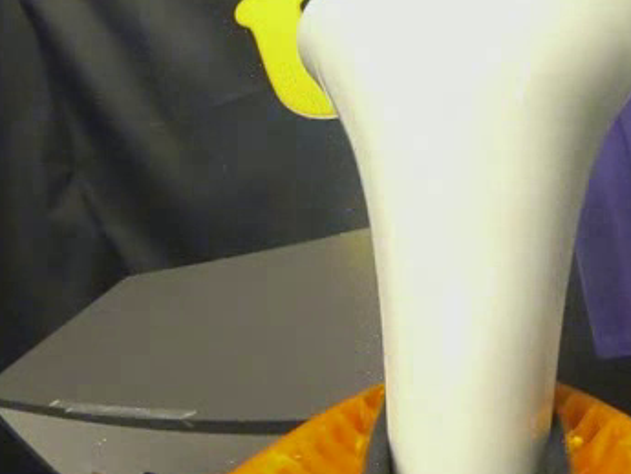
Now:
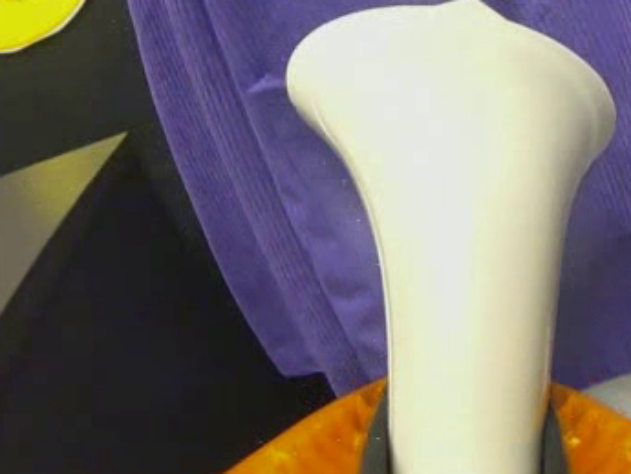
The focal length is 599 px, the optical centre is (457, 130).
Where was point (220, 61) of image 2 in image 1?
[629, 152]
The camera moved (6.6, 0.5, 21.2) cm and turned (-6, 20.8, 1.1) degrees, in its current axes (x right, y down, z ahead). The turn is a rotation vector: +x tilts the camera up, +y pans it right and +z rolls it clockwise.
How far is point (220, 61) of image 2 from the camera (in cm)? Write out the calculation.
Same point in image 1: (629, 152)
Lens distortion: too large to triangulate
Estimated depth ≈ 24.0 cm
